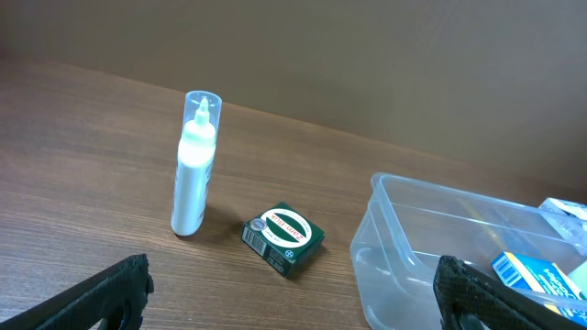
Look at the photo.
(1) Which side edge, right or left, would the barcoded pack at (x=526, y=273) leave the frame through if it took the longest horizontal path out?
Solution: Left.
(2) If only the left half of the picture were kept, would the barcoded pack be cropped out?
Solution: Yes.
